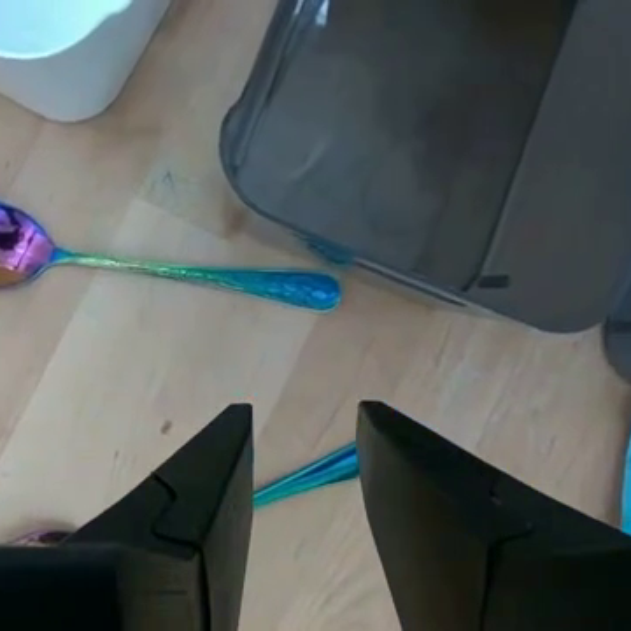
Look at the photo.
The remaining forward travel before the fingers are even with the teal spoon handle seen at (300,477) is 11.5 cm.
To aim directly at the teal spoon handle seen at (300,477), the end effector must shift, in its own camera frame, down.
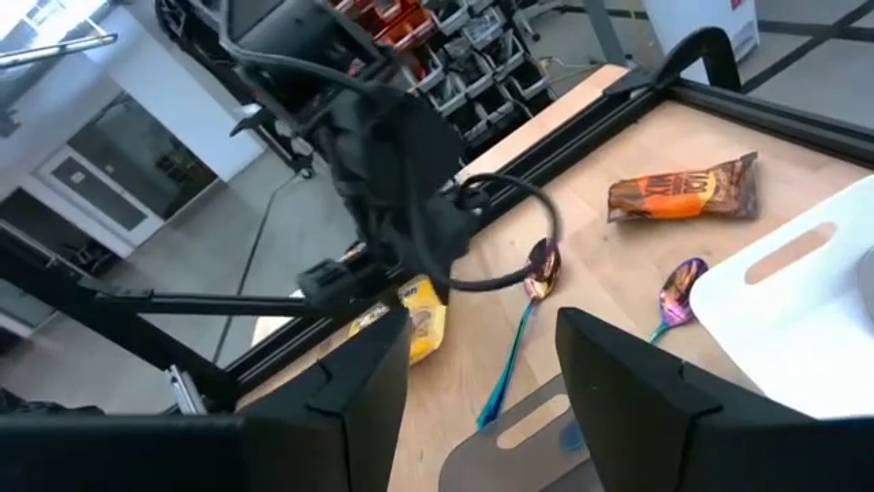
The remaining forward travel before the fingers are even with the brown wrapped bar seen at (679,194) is 29.1 cm.
